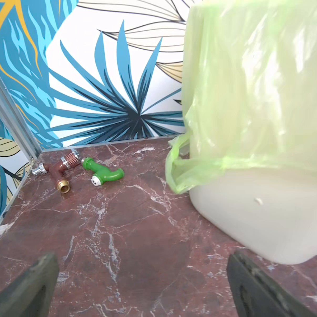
[request] How far must you still advance to be level with the bin near 287,219 (millimetres)? No need to be exact.
[reply] 71
[request] How far should the hand move laterally to line up with the bin near 287,219 (millimetres)? No need to be exact. Positive means left.
[reply] -147
